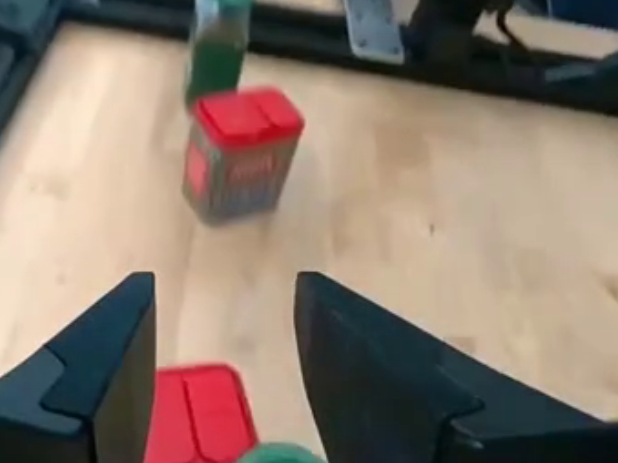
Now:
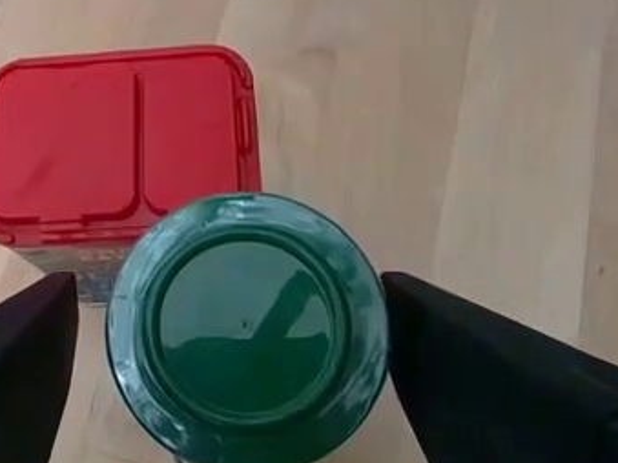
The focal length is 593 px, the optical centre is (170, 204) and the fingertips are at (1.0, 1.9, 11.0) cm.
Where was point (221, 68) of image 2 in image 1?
[227, 376]
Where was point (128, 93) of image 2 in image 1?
[181, 393]
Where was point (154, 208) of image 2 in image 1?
[207, 459]
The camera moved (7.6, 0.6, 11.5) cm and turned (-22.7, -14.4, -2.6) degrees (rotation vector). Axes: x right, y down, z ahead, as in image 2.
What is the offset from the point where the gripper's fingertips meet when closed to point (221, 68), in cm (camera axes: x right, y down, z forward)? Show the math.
In image 1: (227, 376)
Lens distortion: small
With the camera's turn undone = (227, 376) rotated by (22.7, 14.4, 2.6) degrees = (379, 144)
Parallax in x = 379 - 221 = 158 px
Pixels from centre = 379 - 170 = 209 px
Depth = (focal length * move right - pixels from centre * move ahead) / parallax = (593 * 7.6 - 209 * 11.5) / 158 = (4506.8 - 2403.5) / 158 = 2103.3 / 158 = 13.3 cm
Right of the camera = (x - centre x) * depth / focal length = (221 - 170) * 13.3 / 593 = 1.1 cm
Down from the camera = (y - centre y) * depth / focal length = (68 - 204) * 13.3 / 593 = -3.1 cm
Offset = (right, down, depth) - fingertips = (1.1, -3.1, 13.3) - (1.0, 1.9, 11.0) = (0.1, -5.0, 2.3) cm
Between the fingers? no
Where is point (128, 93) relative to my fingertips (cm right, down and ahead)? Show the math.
In image 1: (181, 393)
Lens distortion: small
With the camera's turn undone = (181, 393) rotated by (22.7, 14.4, 2.6) degrees = (329, 157)
Parallax in x = 329 - 128 = 201 px
Pixels from centre = 329 - 170 = 159 px
Depth = (focal length * move right - pixels from centre * move ahead) / parallax = (593 * 7.6 - 159 * 11.5) / 201 = (4506.8 - 1828.5) / 201 = 2678.3 / 201 = 13.3 cm
Right of the camera = (x - centre x) * depth / focal length = (128 - 170) * 13.3 / 593 = -0.9 cm
Down from the camera = (y - centre y) * depth / focal length = (93 - 204) * 13.3 / 593 = -2.5 cm
Offset = (right, down, depth) - fingertips = (-0.9, -2.5, 13.3) - (1.0, 1.9, 11.0) = (-1.9, -4.4, 2.3) cm
Between the fingers? no
